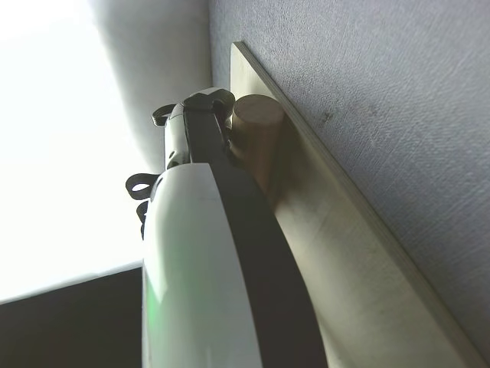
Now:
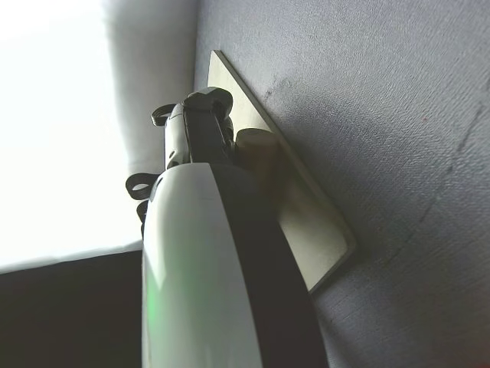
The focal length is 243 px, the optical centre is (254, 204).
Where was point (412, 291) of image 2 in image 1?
out of view
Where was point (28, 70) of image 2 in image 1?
[26, 98]
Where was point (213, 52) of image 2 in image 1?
[233, 45]
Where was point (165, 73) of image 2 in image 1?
[177, 74]
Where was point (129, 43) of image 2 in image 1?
[129, 45]
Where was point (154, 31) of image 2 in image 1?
[156, 25]
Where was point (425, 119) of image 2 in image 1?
out of view
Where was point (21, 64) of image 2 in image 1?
[17, 91]
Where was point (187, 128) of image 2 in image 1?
on the gripper
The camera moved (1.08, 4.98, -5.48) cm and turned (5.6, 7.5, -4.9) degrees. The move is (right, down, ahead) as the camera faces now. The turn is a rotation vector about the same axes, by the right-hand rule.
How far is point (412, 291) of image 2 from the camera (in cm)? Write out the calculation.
Match in image 1: out of view, so can't triangulate
Depth: about 9.5 cm
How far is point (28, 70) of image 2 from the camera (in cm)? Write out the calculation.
Match in image 1: (26, 98)
Lens distortion: too large to triangulate
Depth: about 27.5 cm
